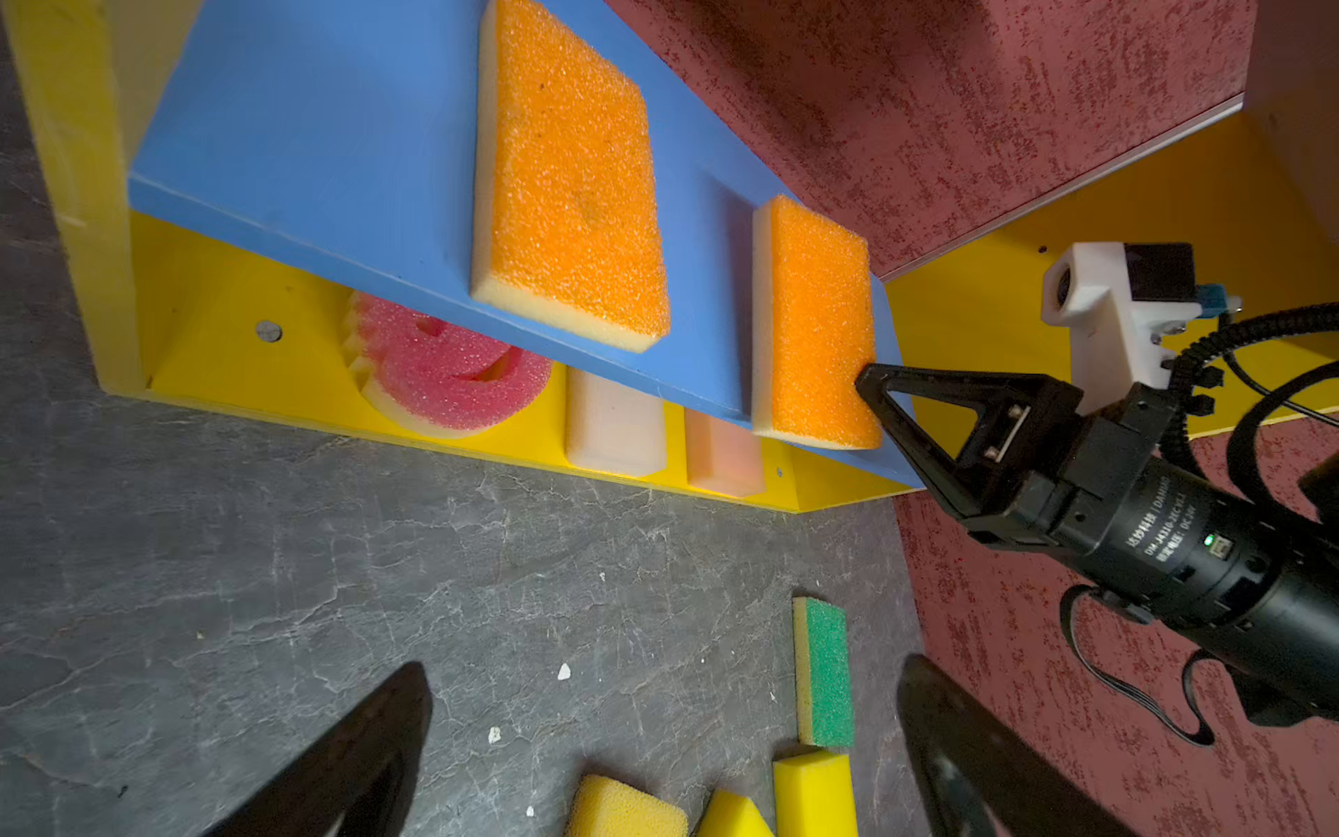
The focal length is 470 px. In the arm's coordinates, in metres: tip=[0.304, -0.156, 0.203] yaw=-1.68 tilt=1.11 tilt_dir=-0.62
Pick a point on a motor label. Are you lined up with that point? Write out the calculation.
Motor label: at (1159, 533)
Going straight down, the gripper lands at: (367, 670)
Gap right in the picture ≈ 0.191 m
Gap up in the picture ≈ 0.042 m
Picture right, in the arm's axes = (cos(yaw), sin(yaw)) = (cos(-1.68), sin(-1.68)) = (-0.109, -0.994)
Picture up, in the arm's axes = (-sin(yaw), cos(yaw)) = (0.994, -0.109)
Move = gap right × picture right + gap up × picture up = 0.191 × (-0.109, -0.994) + 0.042 × (0.994, -0.109) = (0.021, -0.194) m
New position = tip + move = (0.304, -0.156) + (0.021, -0.194) = (0.325, -0.350) m
Length of the move = √(0.021² + (-0.194)²) = 0.195 m
Lined up (within 0.02 m)? 0.195 ≥ 0.02, so no
